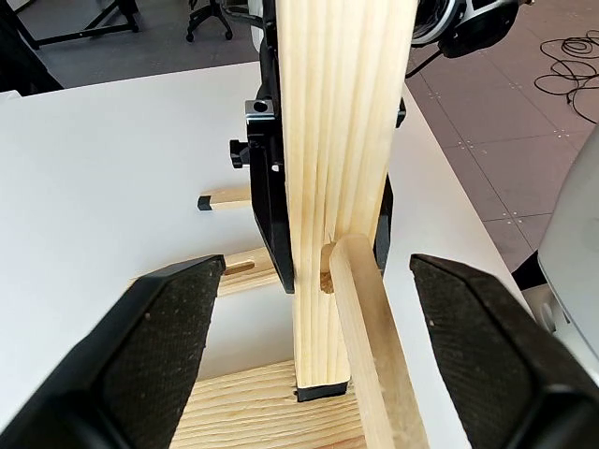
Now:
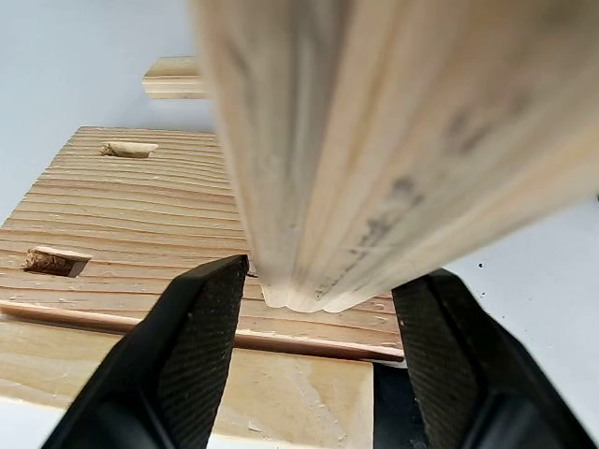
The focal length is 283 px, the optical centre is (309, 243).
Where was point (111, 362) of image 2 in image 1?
on the gripper
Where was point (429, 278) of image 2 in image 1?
on the gripper
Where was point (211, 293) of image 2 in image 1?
on the gripper
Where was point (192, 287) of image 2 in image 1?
on the gripper
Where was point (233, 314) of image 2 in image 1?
on the gripper
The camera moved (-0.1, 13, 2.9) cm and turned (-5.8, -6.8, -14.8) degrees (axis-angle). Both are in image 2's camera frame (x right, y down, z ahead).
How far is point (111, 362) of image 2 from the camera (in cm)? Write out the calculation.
Match in image 1: it moves with the camera, so can't triangulate
Depth ~ 5.4 cm
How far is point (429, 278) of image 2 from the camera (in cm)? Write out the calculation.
Match in image 1: it moves with the camera, so can't triangulate
Depth ~ 7.2 cm
